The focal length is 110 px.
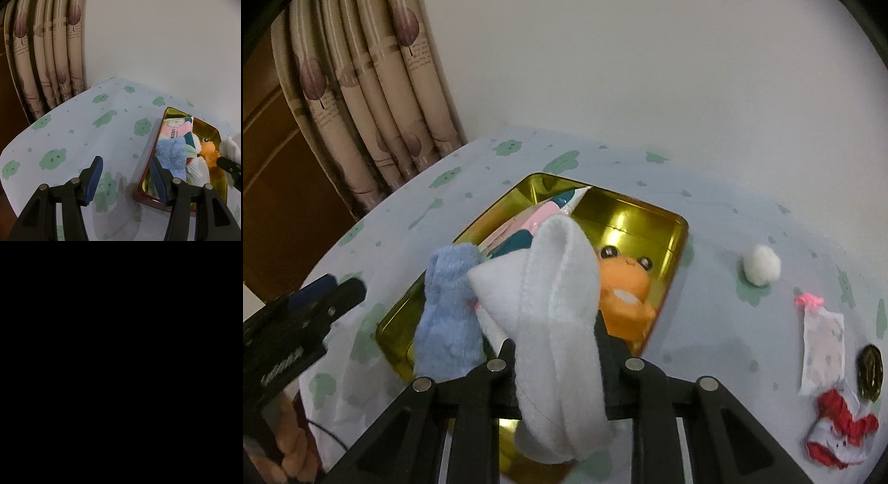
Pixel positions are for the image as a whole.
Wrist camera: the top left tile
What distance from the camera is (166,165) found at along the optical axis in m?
0.162

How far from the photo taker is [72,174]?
0.173m

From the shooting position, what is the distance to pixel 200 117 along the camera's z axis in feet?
1.160

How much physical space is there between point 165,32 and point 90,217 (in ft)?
1.852

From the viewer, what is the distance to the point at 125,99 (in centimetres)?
38.0

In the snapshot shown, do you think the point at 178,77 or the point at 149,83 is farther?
the point at 149,83

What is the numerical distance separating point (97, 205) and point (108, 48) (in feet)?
1.971

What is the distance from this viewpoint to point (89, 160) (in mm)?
202

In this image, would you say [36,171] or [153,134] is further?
[153,134]

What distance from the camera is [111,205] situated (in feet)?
0.467

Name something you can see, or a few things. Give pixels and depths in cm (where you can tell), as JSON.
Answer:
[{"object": "tray", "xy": [172, 113], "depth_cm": 29.2}, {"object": "white cloth", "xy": [233, 150]}, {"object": "pink packet", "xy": [174, 131], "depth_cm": 22.9}]

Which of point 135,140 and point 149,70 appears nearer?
point 135,140

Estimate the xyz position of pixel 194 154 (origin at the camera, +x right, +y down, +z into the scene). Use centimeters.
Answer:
(12.9, 5.8, 16.3)

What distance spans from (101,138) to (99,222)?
17.4 cm

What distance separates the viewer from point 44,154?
192 mm

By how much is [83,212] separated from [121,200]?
67mm

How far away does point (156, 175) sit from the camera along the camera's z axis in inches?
3.42

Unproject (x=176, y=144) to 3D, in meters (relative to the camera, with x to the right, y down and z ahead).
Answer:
(0.089, 0.037, 0.163)
